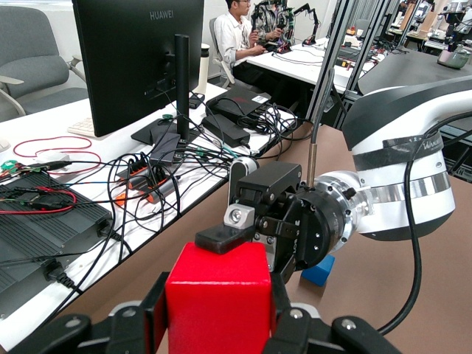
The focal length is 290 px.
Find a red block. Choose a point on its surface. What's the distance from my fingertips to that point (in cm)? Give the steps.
Where the fingertips would meet: at (220, 288), depth ≈ 16.4 cm
Red block: at (217, 293), depth ≈ 13.1 cm
Forward = object depth - fingertip depth = 13.1 - 16.4 = -3.3 cm
Right of the fingertips ≈ 0.1 cm
Down from the fingertips ≈ -1.0 cm
Distance = sqrt(forward^2 + right^2 + down^2) = sqrt((-3.3)^2 + 0.1^2 + (-1.0)^2) = 3.4 cm
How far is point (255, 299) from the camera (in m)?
0.131
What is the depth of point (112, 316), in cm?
11.3
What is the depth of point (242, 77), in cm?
234.0
